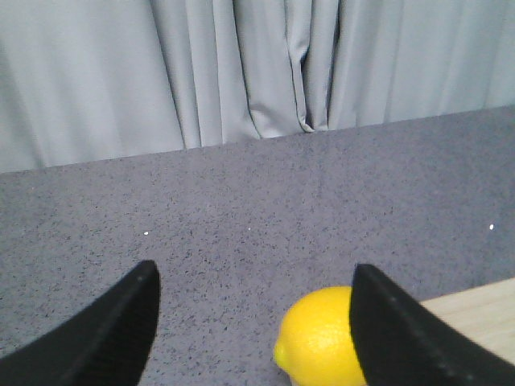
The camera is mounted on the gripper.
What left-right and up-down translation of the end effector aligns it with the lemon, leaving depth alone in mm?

right: 38, then down: 123

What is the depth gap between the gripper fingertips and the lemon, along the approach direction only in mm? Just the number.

104

